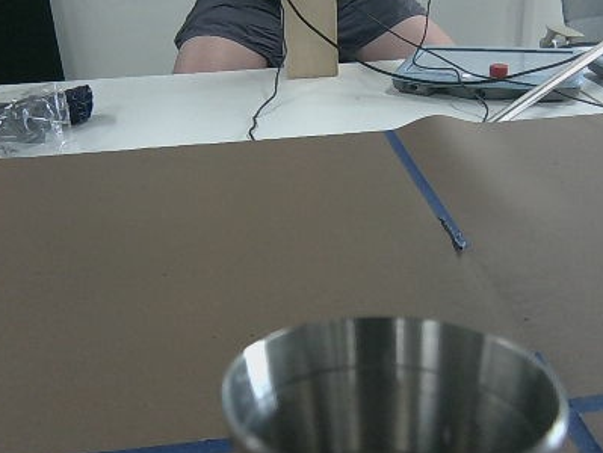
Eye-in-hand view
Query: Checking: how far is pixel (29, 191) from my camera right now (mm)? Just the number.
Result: 595
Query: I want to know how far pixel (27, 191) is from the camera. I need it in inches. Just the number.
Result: 23.4
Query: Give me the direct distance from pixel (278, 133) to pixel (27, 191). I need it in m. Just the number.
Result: 0.466
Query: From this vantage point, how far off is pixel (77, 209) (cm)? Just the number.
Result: 55.8
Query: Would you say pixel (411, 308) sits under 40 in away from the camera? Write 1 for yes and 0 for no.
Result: 1
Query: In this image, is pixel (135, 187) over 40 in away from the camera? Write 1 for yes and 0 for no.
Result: 0
